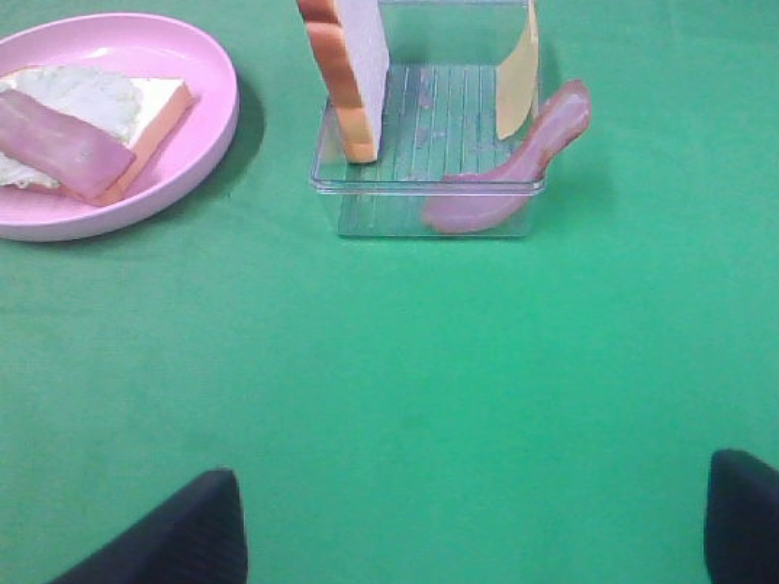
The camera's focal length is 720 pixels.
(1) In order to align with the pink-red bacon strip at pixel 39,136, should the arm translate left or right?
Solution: left
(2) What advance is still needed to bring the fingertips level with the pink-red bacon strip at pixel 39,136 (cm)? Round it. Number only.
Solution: 35
